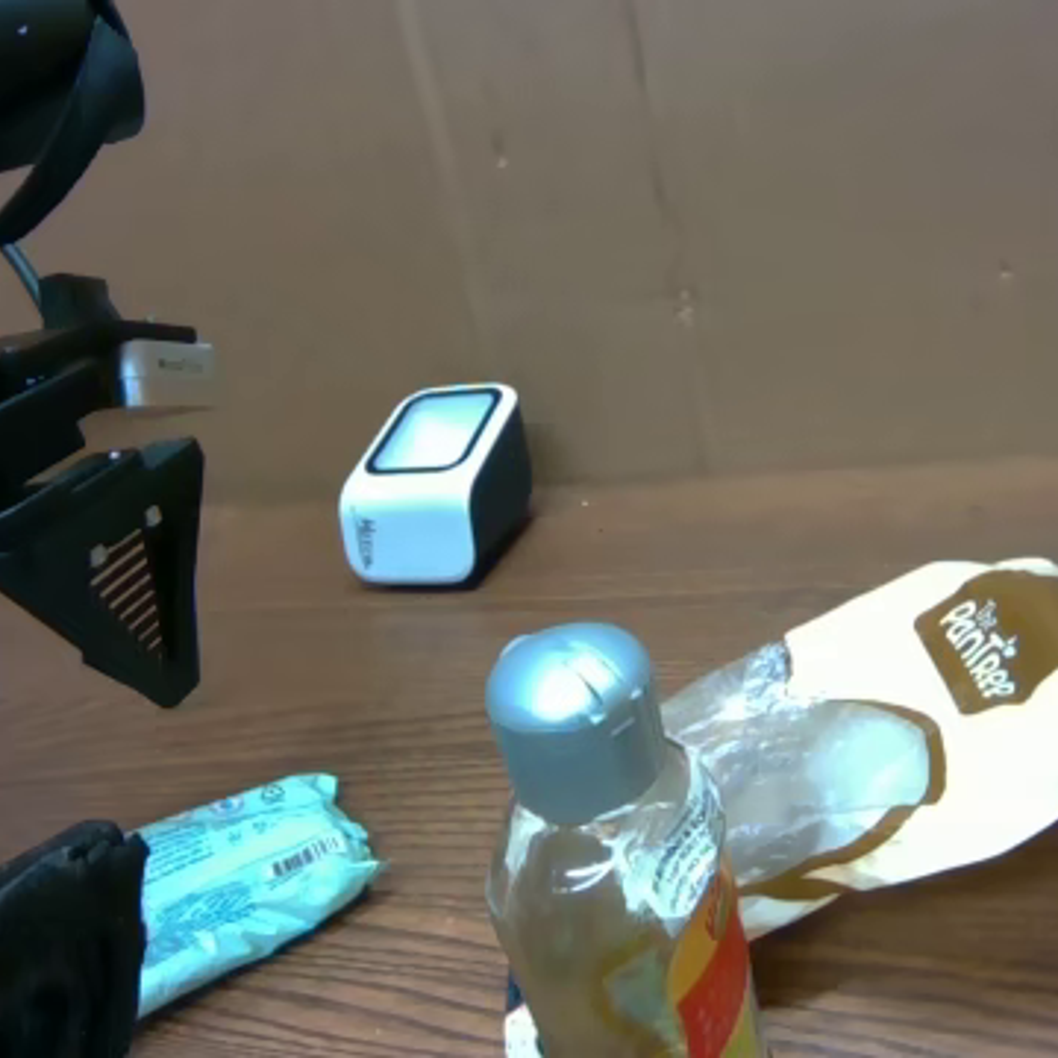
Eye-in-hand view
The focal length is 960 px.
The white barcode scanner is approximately 115 mm in width.
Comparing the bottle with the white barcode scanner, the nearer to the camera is the bottle.
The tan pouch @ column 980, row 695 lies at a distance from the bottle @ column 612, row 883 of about 154 mm.
